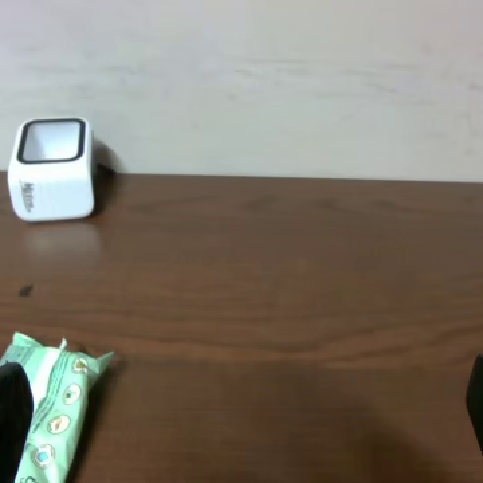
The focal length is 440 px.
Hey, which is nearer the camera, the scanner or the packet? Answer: The packet
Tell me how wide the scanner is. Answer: 8.6cm
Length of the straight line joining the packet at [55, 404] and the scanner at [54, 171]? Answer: 28.0cm
